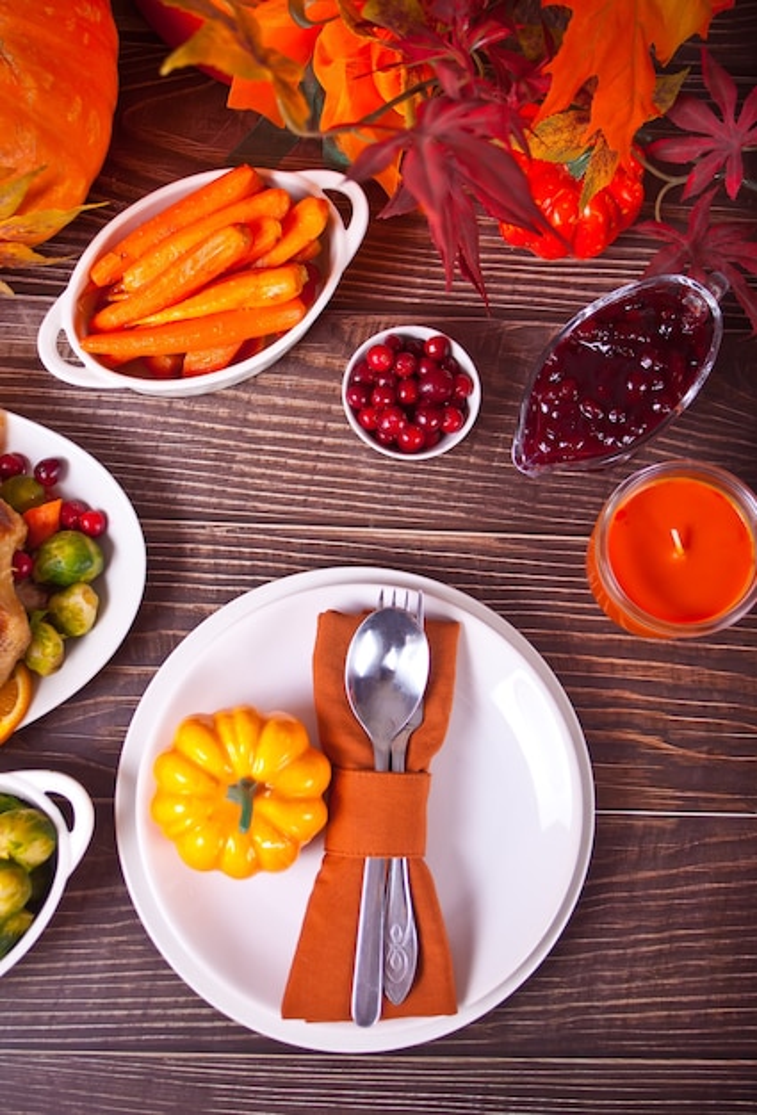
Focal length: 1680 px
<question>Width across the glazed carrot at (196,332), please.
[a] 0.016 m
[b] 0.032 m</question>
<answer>a</answer>
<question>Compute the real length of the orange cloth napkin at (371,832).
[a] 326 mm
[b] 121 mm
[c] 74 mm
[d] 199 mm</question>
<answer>d</answer>
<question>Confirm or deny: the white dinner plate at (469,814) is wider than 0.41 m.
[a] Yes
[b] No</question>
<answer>b</answer>
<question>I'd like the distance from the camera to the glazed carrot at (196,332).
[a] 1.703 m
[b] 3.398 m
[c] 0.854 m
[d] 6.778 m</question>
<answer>c</answer>
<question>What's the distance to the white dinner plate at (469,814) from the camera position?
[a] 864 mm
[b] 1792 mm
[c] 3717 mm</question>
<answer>a</answer>
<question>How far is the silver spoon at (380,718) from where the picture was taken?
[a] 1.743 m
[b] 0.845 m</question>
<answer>b</answer>
